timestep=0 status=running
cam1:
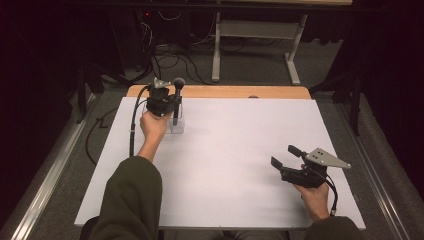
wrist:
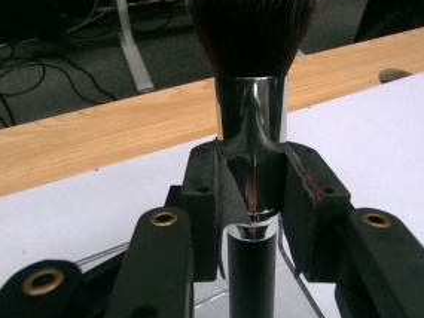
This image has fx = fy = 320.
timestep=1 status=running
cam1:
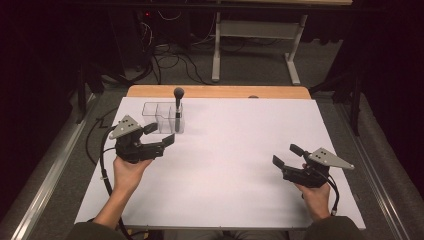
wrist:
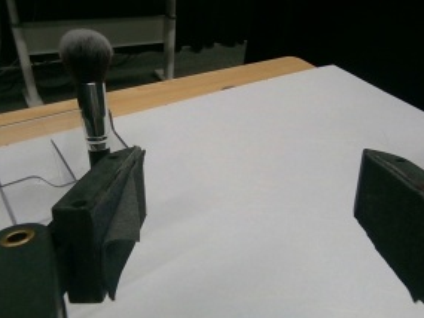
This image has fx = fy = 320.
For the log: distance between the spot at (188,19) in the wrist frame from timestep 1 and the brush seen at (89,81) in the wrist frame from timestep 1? Straight line: 2.267 m.
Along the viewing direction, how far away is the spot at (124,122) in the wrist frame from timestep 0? 0.326 m or so.
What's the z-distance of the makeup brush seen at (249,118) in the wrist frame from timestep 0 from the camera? Somewhere near 0.079 m.
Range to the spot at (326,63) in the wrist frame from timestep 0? The depth is 0.394 m.
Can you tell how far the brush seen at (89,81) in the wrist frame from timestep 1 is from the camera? 0.231 m.
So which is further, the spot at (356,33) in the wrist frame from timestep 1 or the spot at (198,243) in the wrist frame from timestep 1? the spot at (356,33) in the wrist frame from timestep 1
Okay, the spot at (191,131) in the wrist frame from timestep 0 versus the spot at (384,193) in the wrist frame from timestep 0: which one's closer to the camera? I'd say the spot at (384,193) in the wrist frame from timestep 0.
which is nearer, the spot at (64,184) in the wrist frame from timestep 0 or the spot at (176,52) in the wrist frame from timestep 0 Pretty sure it's the spot at (64,184) in the wrist frame from timestep 0.
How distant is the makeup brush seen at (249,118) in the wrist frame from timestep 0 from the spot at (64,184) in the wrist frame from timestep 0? Approximately 0.214 m.
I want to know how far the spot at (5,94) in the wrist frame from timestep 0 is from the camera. The depth is 1.397 m.
